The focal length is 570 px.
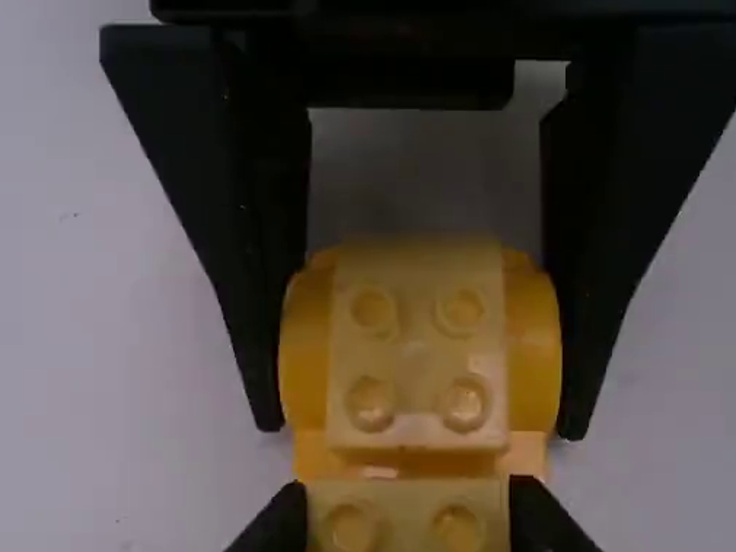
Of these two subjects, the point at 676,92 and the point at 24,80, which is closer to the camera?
the point at 676,92

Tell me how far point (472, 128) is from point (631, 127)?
0.082 m

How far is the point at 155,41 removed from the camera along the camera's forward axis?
0.290 ft

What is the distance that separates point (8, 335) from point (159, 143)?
92mm

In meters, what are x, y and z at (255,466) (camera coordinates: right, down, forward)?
(-0.026, 0.045, 0.134)

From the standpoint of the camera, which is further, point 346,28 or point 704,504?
point 704,504

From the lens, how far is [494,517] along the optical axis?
80 mm

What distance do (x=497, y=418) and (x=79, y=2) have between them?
7.73 inches

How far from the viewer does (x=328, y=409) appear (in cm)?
9.0

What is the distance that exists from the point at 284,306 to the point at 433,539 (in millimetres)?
49

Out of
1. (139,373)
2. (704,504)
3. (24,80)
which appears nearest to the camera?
(704,504)

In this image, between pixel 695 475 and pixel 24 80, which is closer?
pixel 695 475

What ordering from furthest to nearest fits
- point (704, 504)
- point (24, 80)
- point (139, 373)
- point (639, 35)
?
point (24, 80)
point (139, 373)
point (704, 504)
point (639, 35)

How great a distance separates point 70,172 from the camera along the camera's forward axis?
0.172m

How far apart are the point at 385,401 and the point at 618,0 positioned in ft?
0.226

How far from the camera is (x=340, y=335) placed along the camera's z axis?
9.6 centimetres

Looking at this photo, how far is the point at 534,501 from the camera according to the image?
0.260 feet

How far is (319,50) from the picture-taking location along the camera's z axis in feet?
0.397

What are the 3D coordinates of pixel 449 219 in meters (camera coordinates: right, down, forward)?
(0.022, -0.015, 0.155)

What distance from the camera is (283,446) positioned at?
0.444 feet

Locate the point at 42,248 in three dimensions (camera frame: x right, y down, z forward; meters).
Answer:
(-0.089, -0.007, 0.163)

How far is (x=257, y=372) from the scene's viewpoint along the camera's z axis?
0.116m

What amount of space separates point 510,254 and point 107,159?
4.88 inches
